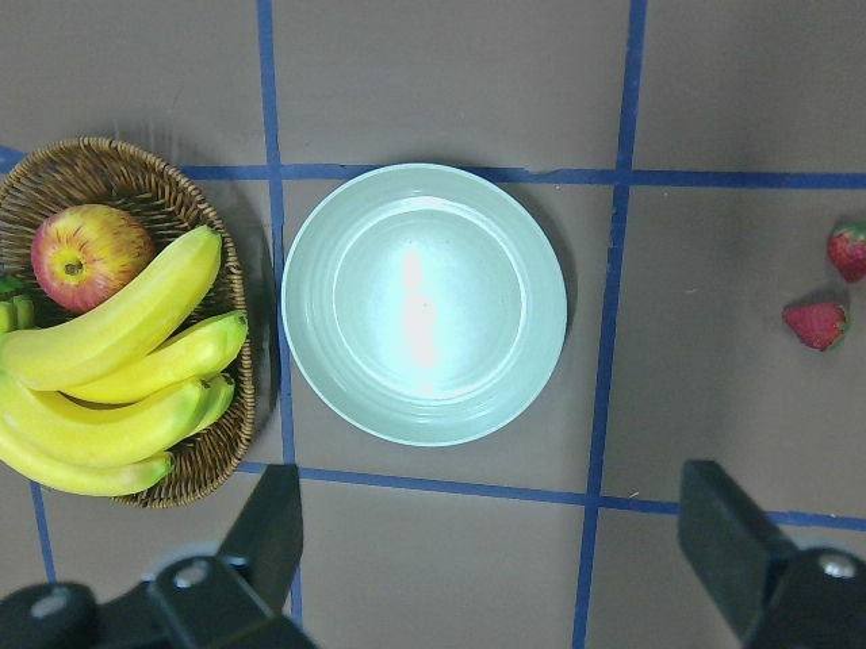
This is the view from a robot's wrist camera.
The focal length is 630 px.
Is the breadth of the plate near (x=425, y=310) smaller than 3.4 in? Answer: no
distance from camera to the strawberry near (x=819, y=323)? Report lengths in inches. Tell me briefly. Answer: The estimated depth of the strawberry near (x=819, y=323) from the camera is 15.4 in.
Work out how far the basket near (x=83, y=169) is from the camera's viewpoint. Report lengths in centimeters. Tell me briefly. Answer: From where the picture was taken, the basket near (x=83, y=169) is about 44.4 cm away.
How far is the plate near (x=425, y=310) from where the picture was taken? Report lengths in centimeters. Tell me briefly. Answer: From the lens, the plate near (x=425, y=310) is about 44.9 cm away.
